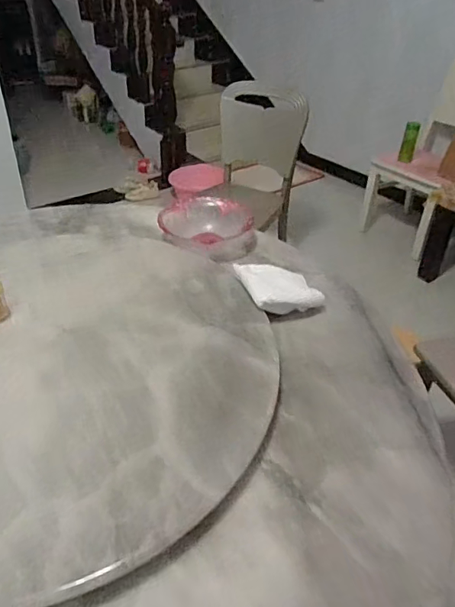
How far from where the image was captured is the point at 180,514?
22.94 inches

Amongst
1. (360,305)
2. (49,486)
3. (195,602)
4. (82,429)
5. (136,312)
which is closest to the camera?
(195,602)

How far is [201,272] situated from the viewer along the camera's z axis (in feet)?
3.083

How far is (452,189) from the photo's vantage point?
7.142 feet

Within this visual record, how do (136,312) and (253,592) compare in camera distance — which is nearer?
(253,592)

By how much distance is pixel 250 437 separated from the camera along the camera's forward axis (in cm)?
66.8

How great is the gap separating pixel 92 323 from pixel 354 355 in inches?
18.20

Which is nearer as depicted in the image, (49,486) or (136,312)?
(49,486)

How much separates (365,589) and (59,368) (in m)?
0.498

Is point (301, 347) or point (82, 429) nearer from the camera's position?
point (82, 429)

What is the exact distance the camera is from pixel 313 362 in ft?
2.768

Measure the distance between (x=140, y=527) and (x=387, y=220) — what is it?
2.231 m

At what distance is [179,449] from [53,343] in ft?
0.966

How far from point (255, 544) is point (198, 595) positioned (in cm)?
8.3

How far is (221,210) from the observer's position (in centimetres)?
117.2

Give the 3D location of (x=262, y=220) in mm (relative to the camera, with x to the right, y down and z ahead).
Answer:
(153, -382, 2110)

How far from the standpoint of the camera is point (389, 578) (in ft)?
1.881

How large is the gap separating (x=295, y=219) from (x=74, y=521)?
8.121ft

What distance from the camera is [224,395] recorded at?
72.2cm

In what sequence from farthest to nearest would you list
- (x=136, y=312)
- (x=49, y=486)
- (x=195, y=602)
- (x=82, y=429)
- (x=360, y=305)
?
(x=360, y=305)
(x=136, y=312)
(x=82, y=429)
(x=49, y=486)
(x=195, y=602)

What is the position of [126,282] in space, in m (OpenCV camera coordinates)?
(-0.199, -0.043, 0.911)

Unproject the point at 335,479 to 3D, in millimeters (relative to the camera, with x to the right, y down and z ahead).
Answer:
(141, 229, 666)

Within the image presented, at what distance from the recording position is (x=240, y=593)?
54.9 cm
